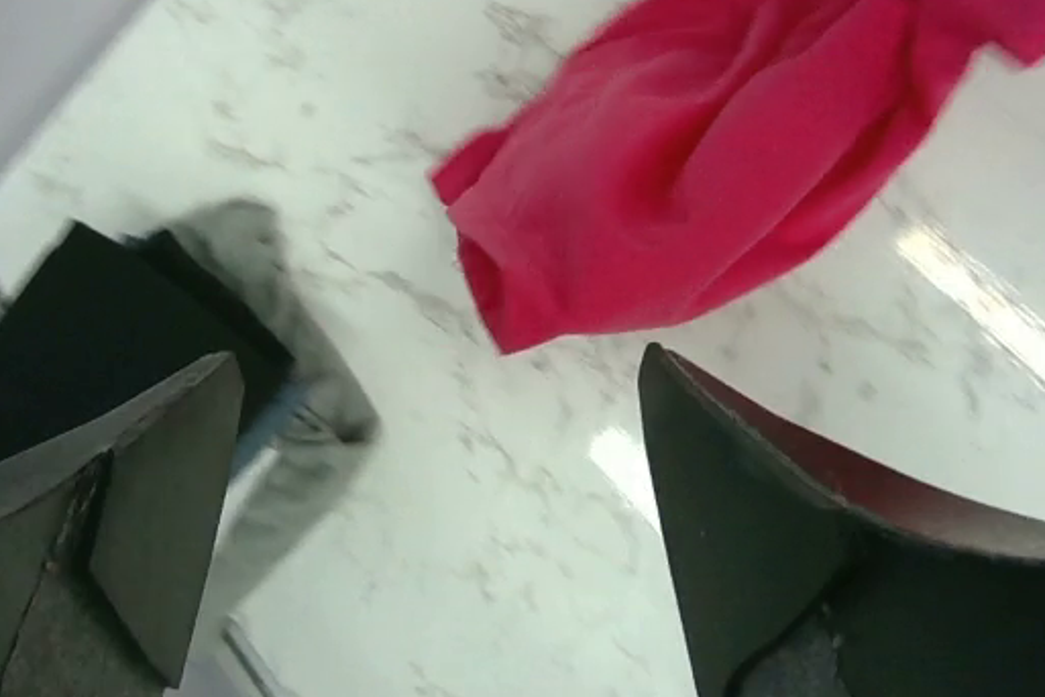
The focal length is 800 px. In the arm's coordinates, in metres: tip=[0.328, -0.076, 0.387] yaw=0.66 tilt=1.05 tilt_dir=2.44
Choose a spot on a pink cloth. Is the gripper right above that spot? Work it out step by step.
Pink cloth: at (642, 180)
Where the gripper would land: (645, 370)
Offset right in the picture ~ 0.017 m
Offset up in the picture ~ 0.088 m
Picture right, in the arm's axes = (cos(yaw), sin(yaw)) = (cos(0.66), sin(0.66)) = (0.790, 0.613)
Picture up, in the arm's axes = (-sin(yaw), cos(yaw)) = (-0.613, 0.790)
Move = offset right * picture right + offset up * picture up = 0.017 * (0.790, 0.613) + 0.088 * (-0.613, 0.790) = (-0.041, 0.080) m
New position = tip + move = (0.328, -0.076) + (-0.041, 0.080) = (0.287, 0.004) m
Distance to move = sqrt((-0.041)**2 + 0.080**2) = 0.090 m
Lined up (within 0.02 m)? 0.090 >= 0.02, so no
